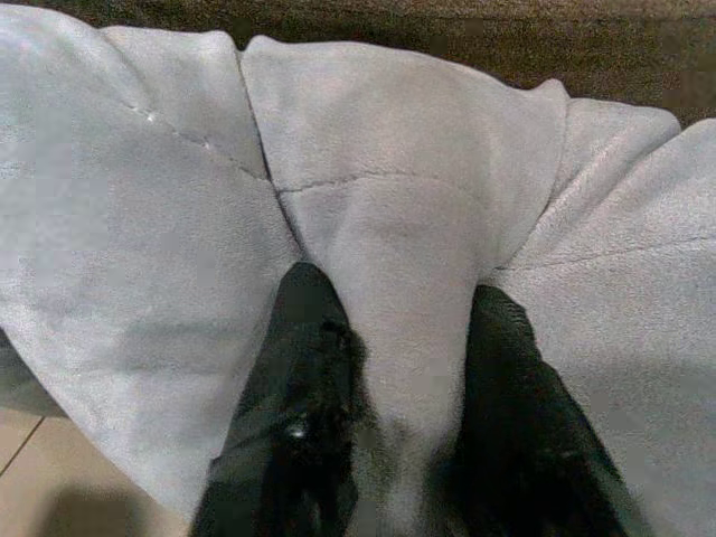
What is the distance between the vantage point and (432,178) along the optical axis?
0.264ft

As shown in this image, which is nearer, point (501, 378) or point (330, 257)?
point (501, 378)

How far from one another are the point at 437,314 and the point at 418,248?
12 mm

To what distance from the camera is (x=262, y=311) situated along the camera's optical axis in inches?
3.59

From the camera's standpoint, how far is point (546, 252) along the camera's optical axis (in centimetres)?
10.1

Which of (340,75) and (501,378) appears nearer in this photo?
(501,378)

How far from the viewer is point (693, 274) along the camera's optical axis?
0.09 metres

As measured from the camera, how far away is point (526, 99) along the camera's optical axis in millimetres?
106

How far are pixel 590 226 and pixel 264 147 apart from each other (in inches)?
2.87

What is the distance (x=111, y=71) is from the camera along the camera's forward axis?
84 millimetres

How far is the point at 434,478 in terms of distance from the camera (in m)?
0.07

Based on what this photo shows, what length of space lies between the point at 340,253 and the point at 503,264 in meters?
0.04

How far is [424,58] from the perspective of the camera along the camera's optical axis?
0.306ft

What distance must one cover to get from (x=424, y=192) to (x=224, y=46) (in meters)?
0.05

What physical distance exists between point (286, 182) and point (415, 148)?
25mm

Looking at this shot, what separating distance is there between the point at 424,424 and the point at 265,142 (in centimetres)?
5.9

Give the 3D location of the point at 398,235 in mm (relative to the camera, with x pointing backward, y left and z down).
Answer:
(-77, -7, -5)

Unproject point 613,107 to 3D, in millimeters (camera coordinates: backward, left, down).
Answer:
(-109, -61, -38)

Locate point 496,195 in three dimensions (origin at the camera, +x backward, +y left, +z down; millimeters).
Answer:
(-91, -27, -14)

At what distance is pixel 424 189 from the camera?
0.261 feet

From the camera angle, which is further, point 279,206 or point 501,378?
point 279,206
